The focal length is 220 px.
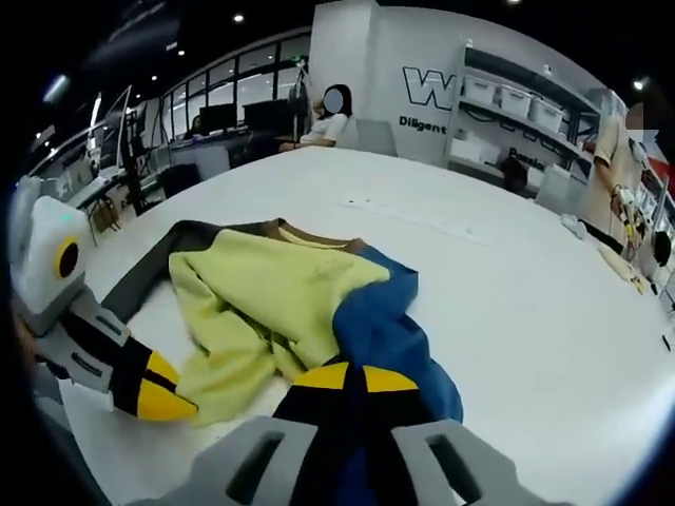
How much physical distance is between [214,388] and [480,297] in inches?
10.96

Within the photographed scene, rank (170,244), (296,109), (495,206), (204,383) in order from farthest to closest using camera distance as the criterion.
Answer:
(296,109) → (495,206) → (170,244) → (204,383)

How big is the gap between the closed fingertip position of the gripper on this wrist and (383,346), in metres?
0.012

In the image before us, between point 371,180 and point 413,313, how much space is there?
0.421m

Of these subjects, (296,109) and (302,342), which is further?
(296,109)

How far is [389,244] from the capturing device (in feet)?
1.006

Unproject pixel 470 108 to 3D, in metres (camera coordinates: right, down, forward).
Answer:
(1.206, -1.559, 1.573)

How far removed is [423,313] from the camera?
210 mm

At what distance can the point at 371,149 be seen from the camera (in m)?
1.700

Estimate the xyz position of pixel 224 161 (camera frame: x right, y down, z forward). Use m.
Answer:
(-1.154, -0.935, 1.645)

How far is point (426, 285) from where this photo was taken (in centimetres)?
24.4

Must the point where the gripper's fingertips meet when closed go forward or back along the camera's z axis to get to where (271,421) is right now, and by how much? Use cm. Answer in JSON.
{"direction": "back", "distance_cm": 7.2}

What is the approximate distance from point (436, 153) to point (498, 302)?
240.0cm

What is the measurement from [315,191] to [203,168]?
2090mm

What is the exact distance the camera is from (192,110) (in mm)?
3085

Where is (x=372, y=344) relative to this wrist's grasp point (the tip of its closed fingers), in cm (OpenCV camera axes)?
(0.3, -0.5, 0.4)

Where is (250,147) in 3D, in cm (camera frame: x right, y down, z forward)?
(-95.5, -112.0, 176.5)

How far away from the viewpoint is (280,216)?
1.152 feet

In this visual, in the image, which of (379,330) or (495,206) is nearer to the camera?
(379,330)

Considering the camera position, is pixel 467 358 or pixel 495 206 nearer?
pixel 467 358

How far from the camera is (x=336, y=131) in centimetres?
143.3

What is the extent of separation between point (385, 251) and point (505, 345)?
0.622 feet

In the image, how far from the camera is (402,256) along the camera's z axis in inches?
11.18

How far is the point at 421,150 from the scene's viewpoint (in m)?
2.158

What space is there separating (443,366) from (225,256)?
0.826 feet

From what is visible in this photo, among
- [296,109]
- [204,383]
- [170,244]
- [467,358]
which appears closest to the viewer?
[204,383]

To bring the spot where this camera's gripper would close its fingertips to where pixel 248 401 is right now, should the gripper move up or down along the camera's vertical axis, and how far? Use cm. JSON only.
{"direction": "down", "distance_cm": 4.4}
